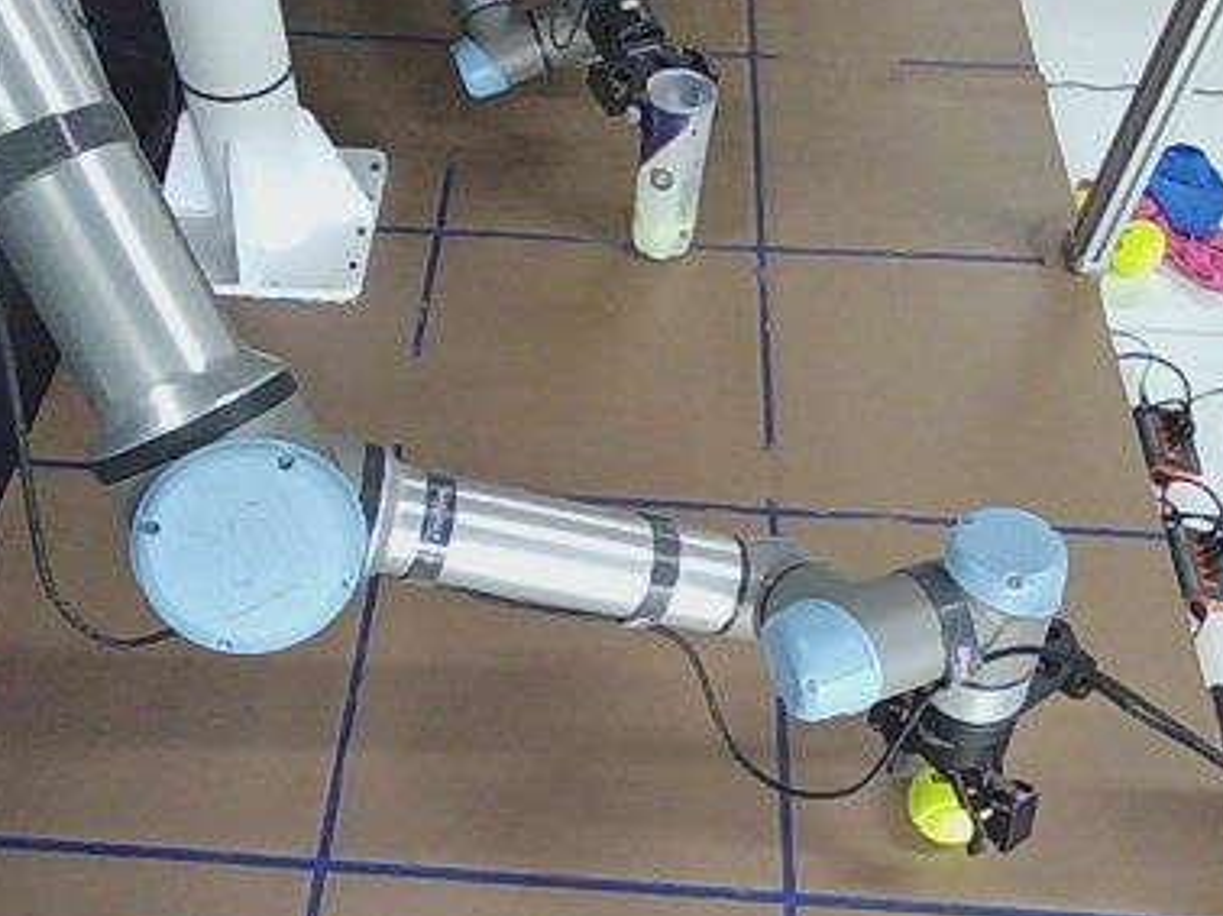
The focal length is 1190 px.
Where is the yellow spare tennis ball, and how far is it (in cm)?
(1143, 250), 154.8 cm
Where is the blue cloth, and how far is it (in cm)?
(1185, 182), 168.3 cm
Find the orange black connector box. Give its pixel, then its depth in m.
(1166, 428), 1.379 m
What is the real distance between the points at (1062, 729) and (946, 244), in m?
0.66
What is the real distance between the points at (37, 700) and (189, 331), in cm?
64.3
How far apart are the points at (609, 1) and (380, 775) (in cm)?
87.7
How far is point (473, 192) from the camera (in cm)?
152.6
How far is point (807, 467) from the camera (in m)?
1.27
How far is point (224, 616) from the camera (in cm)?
61.3
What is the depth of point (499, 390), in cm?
134.0
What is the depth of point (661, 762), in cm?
108.0
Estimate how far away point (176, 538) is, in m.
0.59
